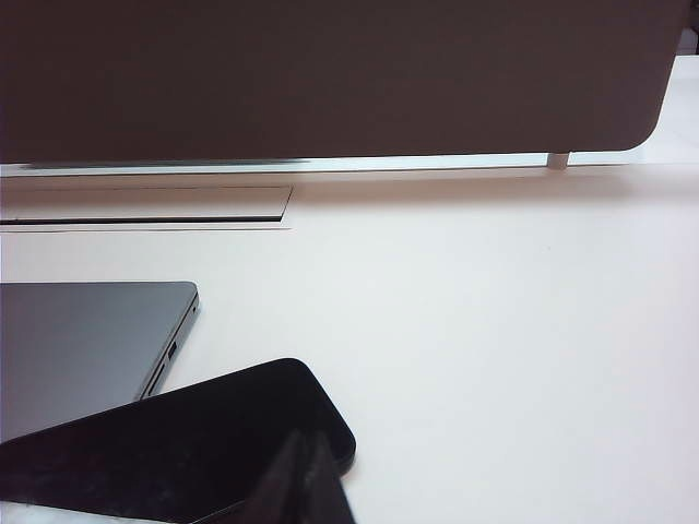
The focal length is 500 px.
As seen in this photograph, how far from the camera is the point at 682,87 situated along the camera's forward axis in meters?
0.992

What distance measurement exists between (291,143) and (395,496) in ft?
1.482

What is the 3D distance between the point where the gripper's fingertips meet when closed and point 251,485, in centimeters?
16.2

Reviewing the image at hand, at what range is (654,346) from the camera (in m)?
0.337

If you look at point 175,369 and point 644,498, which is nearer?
point 644,498

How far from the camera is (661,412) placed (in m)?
0.288

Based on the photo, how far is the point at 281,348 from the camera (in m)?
0.344

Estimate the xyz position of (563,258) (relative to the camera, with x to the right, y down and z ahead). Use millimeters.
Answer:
(182, -2, 439)

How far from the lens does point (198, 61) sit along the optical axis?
1.802 ft

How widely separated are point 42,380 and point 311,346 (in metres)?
0.163

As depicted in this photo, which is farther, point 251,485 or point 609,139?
point 609,139

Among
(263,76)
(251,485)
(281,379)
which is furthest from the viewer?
(263,76)

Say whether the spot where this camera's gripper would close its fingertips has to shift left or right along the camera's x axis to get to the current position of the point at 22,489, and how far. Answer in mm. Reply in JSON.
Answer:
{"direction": "left", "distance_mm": 142}

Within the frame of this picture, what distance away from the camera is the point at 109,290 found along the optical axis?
373mm

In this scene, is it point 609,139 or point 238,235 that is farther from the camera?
point 609,139

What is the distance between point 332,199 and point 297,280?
170 millimetres

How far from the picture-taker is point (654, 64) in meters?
0.540

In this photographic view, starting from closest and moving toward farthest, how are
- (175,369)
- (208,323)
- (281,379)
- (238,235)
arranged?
(281,379) → (175,369) → (208,323) → (238,235)

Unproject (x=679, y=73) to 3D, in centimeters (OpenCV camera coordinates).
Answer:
(72.2, -41.6, 110.7)

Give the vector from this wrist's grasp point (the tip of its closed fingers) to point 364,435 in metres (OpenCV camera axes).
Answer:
(0.014, 0.061, 0.183)

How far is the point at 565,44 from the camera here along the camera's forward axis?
52.9cm

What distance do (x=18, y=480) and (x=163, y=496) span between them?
69 millimetres

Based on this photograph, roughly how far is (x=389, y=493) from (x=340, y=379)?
0.275 ft

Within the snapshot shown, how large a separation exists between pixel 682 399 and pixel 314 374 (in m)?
0.220

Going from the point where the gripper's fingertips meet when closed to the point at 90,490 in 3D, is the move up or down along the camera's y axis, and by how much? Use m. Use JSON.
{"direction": "down", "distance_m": 0.066}

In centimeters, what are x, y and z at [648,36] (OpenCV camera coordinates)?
(30.7, -23.6, 52.3)

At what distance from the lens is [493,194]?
1.843 ft
